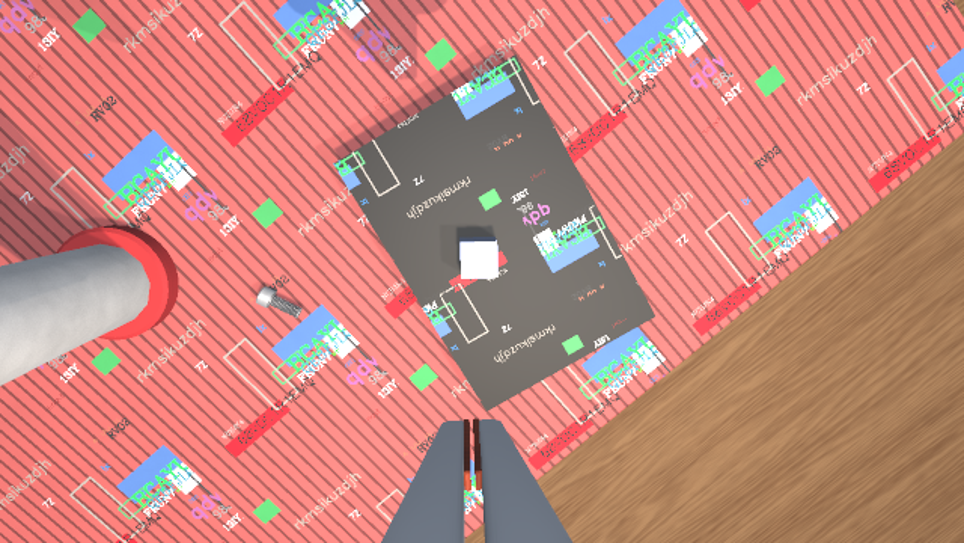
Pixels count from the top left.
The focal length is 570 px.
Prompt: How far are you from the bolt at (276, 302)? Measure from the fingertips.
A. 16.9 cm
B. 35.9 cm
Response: B

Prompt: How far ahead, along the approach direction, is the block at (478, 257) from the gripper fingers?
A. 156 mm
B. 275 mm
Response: B

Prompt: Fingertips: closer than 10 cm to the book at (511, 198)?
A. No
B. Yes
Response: A

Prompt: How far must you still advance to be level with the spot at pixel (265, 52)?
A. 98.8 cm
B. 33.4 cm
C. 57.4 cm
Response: B

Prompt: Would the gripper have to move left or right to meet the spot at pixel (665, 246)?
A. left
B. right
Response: B

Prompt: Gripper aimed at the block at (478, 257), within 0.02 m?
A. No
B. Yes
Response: B

